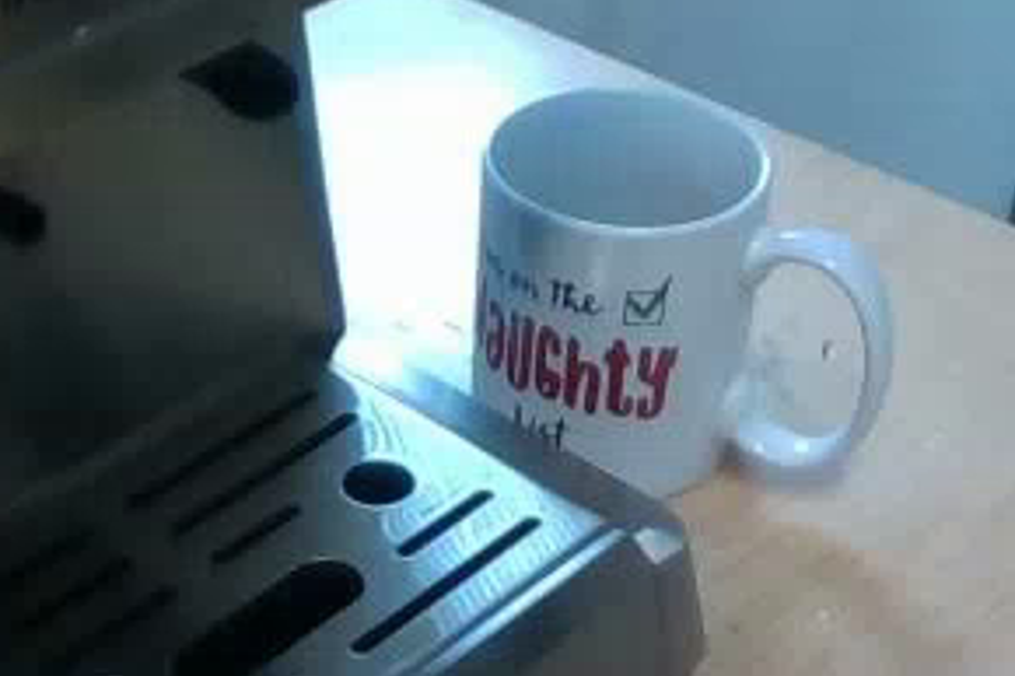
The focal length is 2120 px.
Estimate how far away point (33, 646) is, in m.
0.49
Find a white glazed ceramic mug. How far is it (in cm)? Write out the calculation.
Pixel: (631, 250)
Edge pixels: (481, 294), (883, 294)
Span in the image = 883 − 481 = 402 px
Physical span ≈ 11.0 cm
Depth = focal length × physical span ÷ span in the image = 2120 × 11.0 ÷ 402 = 58.0 cm
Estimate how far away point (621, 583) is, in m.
0.51
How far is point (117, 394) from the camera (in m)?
0.53
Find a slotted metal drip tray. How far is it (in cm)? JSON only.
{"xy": [194, 618], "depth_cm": 49.7}
